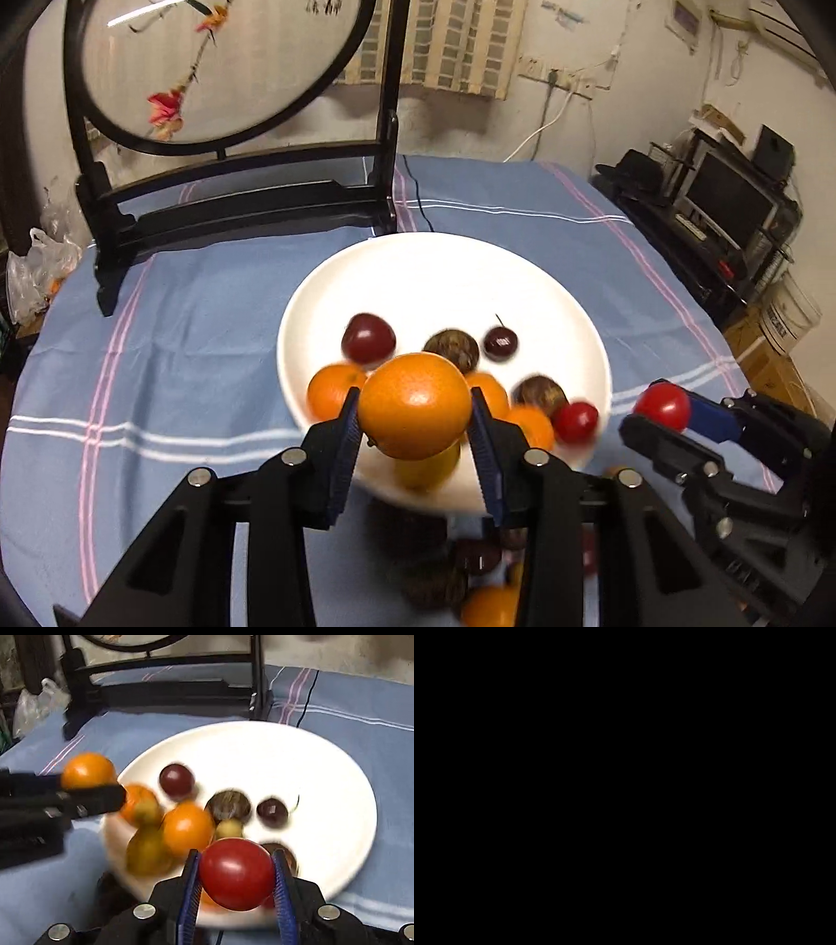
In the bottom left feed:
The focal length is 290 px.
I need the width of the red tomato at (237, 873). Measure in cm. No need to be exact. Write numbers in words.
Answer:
three centimetres
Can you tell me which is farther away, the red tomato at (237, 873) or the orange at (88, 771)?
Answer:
the orange
